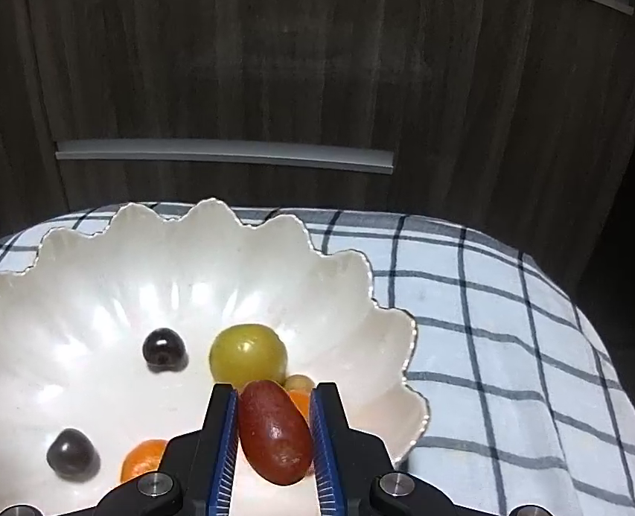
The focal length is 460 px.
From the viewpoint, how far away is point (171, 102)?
0.669 metres

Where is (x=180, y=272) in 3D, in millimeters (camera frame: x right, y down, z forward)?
(-105, 11, 342)

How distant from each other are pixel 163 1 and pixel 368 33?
0.983 ft

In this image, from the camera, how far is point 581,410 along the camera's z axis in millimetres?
282

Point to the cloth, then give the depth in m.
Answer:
(490, 327), 0.349 m

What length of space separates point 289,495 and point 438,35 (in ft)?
1.991

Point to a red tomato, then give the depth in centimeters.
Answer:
[275, 432], 10.4 centimeters

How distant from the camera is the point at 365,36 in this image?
23.61 inches

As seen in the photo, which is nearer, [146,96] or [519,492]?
[519,492]

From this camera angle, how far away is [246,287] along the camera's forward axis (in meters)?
0.341

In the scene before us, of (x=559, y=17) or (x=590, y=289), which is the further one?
(x=590, y=289)

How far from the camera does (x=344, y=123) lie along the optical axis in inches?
26.97

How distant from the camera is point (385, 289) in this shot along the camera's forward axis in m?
0.382

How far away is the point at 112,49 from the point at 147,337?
53.6cm

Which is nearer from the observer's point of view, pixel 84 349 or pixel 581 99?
pixel 84 349

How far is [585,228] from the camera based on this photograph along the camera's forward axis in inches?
29.77

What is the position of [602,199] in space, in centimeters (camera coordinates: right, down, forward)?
(51.5, -10.7, 70.7)

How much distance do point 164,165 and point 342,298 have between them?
53.6 centimetres

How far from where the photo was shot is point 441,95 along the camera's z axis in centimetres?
64.6
